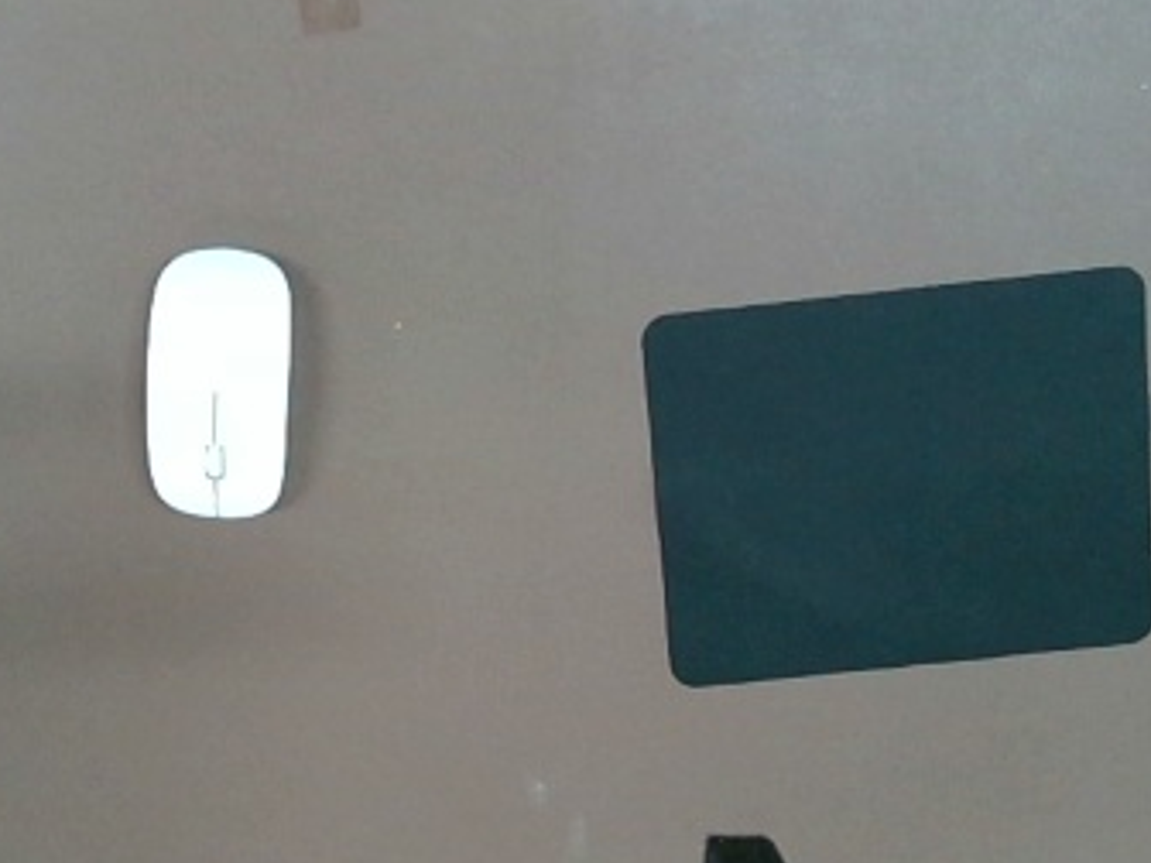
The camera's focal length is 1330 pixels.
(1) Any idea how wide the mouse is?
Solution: 5.8 centimetres.
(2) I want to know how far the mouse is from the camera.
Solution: 54.1 centimetres.
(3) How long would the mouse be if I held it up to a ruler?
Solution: 11.2 centimetres.
